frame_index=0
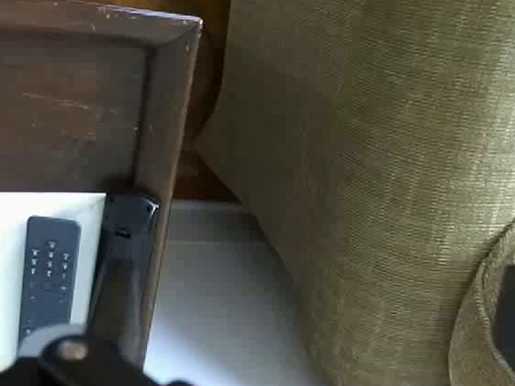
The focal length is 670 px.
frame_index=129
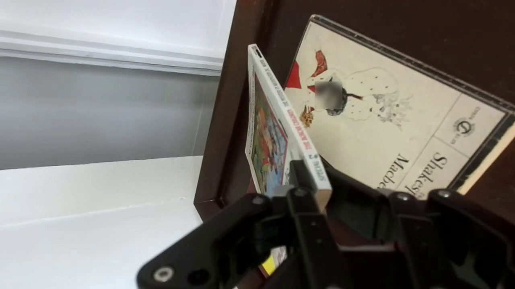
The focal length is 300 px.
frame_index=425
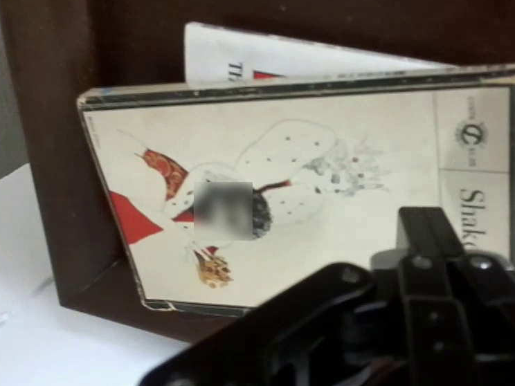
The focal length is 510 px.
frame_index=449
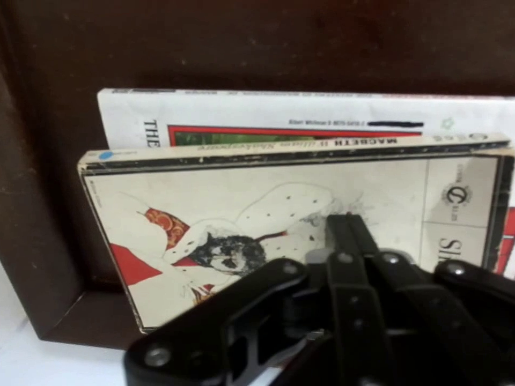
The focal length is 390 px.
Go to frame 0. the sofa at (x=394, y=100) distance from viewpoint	79.7cm
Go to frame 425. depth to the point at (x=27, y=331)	34.3cm
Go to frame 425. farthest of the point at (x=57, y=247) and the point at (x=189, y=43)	The point at (x=57, y=247)
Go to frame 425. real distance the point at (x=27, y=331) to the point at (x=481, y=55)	31.0cm
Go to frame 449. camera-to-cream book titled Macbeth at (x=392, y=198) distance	16.0cm
